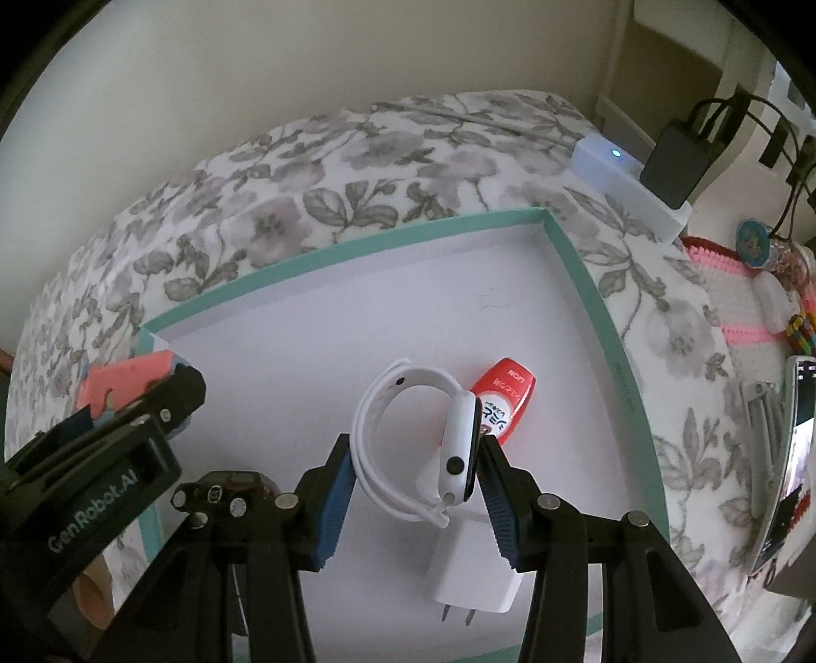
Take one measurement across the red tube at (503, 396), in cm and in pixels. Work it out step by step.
Actual size: about 2.7 cm
Edges: (482, 375), (522, 415)
Apparent size = sqrt((522 - 482)^2 + (415 - 375)^2) = 57 px
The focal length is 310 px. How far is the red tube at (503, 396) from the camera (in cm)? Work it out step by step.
Distance from the camera = focal length * actual size / apparent size = 310 * 2.7 / 57 = 14.7 cm
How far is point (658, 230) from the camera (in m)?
0.190
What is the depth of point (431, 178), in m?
0.222
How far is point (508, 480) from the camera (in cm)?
8.3
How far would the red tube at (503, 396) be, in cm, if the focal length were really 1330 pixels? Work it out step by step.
Distance from the camera = focal length * actual size / apparent size = 1330 * 2.7 / 57 = 63.0 cm
